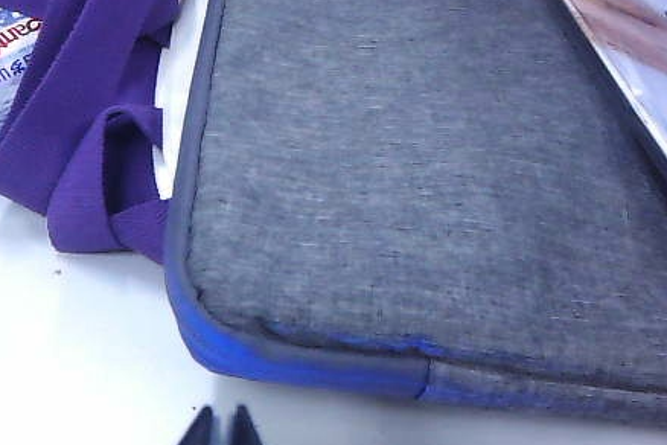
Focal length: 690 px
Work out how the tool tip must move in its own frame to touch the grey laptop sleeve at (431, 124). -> Go 0.060 m to the right, 0.051 m down and 0.165 m forward.
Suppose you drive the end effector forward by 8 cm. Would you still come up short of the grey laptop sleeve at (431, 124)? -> Yes.
